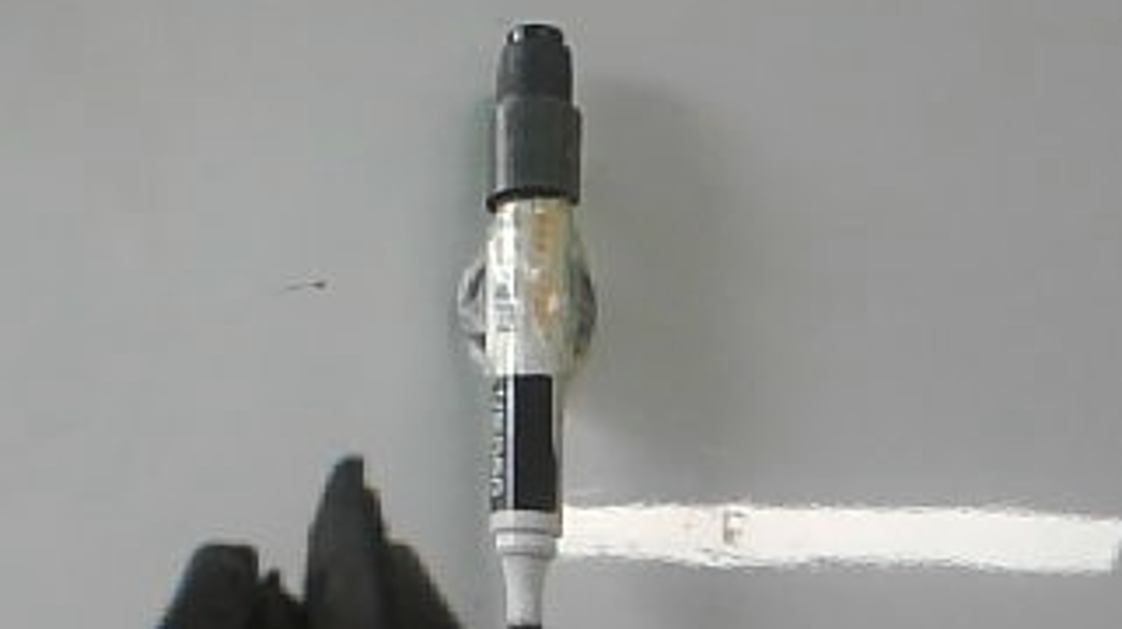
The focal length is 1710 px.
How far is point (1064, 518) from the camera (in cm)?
36.7
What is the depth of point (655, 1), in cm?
39.5
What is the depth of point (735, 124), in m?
0.388
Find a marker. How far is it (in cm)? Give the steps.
Pixel: (536, 263)
Edge pixels: (487, 347), (581, 347)
Apparent size = 581 - 487 = 94 px
Actual size ≈ 2.0 cm
Depth = focal length * actual size / apparent size = 1710 * 2.0 / 94 = 36.4 cm
